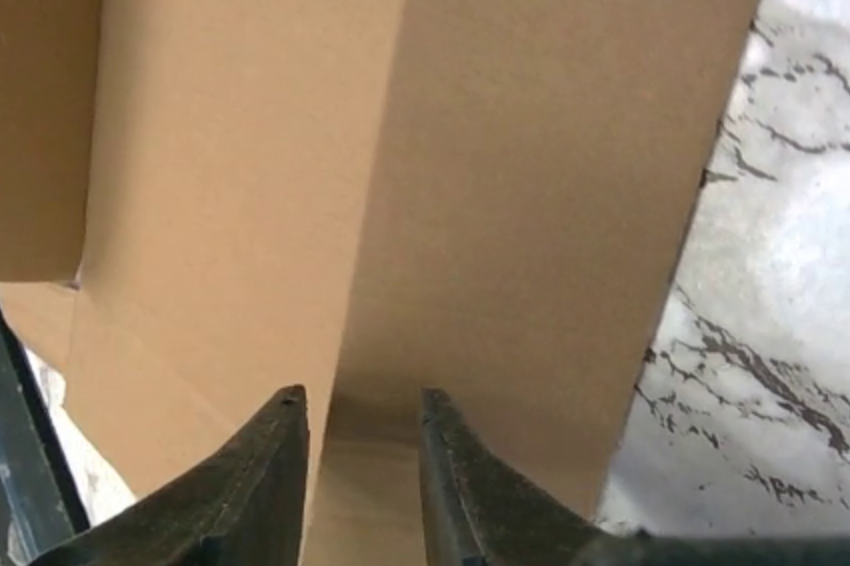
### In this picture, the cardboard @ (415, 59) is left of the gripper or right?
The cardboard @ (415, 59)? right.

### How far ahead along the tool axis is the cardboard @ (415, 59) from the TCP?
Estimated 73 mm.

